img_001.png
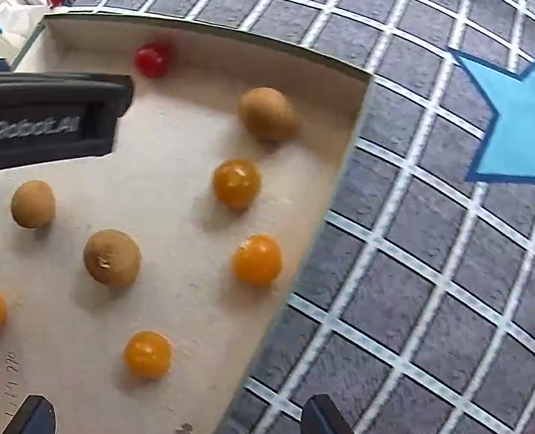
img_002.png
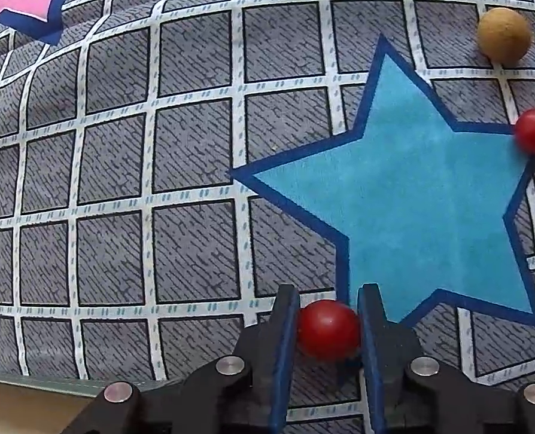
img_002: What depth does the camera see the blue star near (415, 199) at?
0.130 meters

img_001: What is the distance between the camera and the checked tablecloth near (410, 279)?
0.175 meters

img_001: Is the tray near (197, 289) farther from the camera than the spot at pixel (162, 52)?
no

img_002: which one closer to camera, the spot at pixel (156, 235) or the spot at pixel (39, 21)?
the spot at pixel (156, 235)

